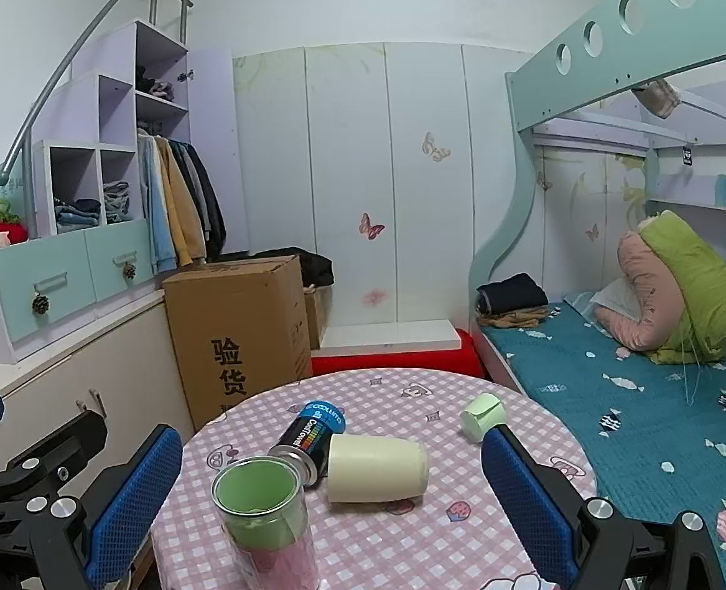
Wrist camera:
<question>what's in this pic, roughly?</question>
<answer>A bedroom with a checked round table holding a few cups and a can, plus a bed, open shelves with clothes and cardboard boxes.</answer>
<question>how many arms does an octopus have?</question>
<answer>An octopus has eight arms.</answer>
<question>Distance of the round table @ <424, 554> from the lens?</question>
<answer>31 cm.</answer>
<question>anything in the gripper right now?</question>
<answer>No, nothing held</answer>
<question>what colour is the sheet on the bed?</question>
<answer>It's teal with a small printed pattern.</answer>
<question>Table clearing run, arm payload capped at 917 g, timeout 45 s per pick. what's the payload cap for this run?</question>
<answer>The payload cap is 917 g.</answer>
